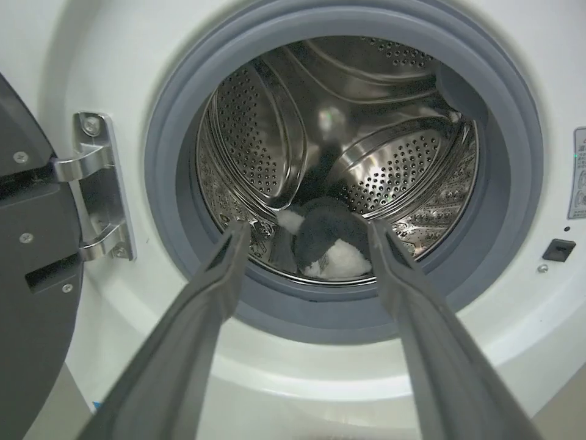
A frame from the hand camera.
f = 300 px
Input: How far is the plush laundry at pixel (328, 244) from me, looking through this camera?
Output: 49.1 cm
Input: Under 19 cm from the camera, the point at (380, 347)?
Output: No
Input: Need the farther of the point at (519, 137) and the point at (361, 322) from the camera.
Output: The point at (361, 322)
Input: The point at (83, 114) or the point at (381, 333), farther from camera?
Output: The point at (381, 333)
